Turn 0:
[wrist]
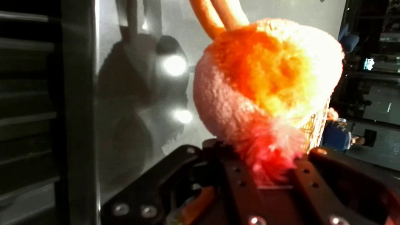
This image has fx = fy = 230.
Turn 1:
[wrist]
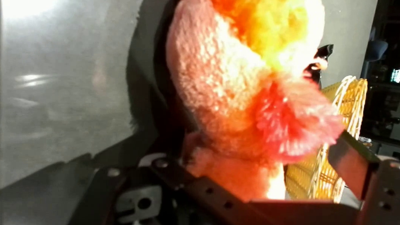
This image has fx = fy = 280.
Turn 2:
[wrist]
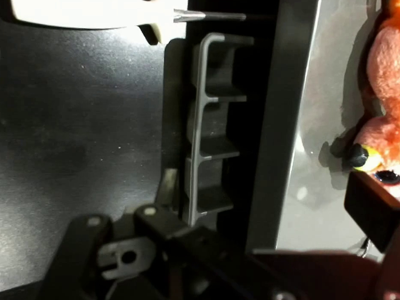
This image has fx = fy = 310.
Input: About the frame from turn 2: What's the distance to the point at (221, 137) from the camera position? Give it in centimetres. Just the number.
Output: 35.4
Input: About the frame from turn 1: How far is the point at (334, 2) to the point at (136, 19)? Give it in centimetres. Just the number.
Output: 36.3
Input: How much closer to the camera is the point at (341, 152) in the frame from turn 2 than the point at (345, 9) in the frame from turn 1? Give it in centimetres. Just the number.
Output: 16.3
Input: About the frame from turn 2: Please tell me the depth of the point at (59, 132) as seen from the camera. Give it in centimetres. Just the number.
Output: 28.8
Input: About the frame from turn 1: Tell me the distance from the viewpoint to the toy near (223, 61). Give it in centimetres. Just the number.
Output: 12.5
